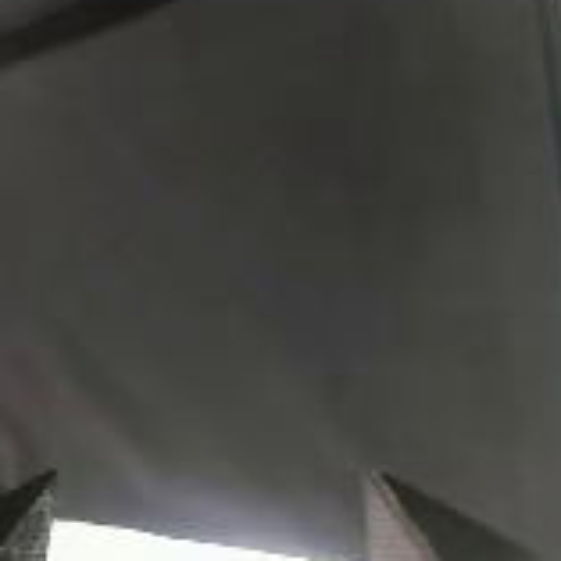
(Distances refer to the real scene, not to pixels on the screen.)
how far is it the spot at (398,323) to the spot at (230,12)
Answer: 4.2 in
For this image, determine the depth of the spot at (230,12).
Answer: 9.9 in
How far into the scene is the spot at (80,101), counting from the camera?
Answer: 11.7 in
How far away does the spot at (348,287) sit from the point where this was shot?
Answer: 10.1 in
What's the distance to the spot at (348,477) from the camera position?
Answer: 10.8 in
